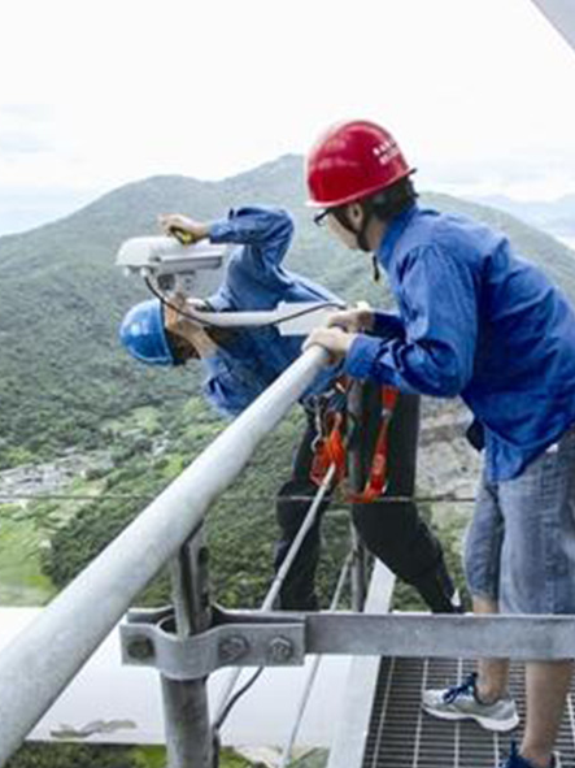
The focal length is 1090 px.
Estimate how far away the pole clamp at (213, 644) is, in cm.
80.1
